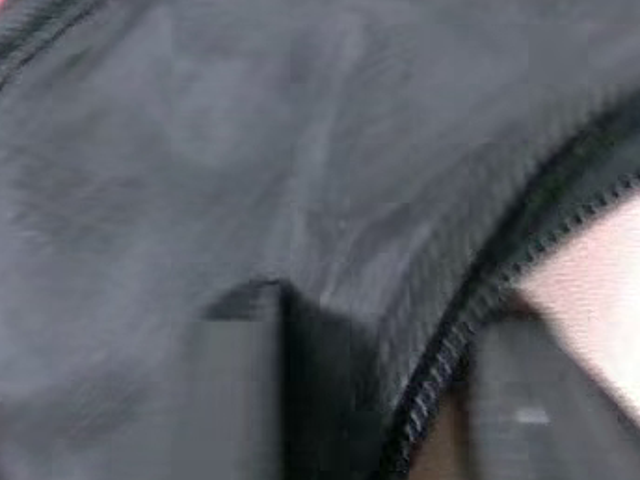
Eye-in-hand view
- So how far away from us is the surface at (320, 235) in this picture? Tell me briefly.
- The camera sees the surface at (320, 235) at a depth of 102 mm.
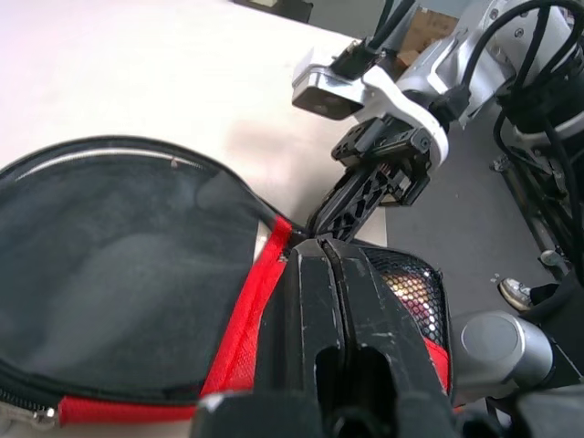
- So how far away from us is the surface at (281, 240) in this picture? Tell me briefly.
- The camera sees the surface at (281, 240) at a depth of 256 mm.
